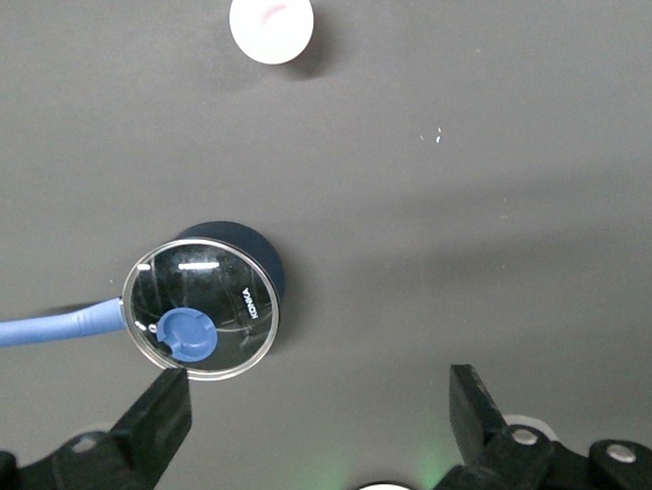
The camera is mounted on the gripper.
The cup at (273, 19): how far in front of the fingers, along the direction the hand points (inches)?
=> 10.7 inches.
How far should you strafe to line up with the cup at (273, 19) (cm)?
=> 6.1 centimeters left.
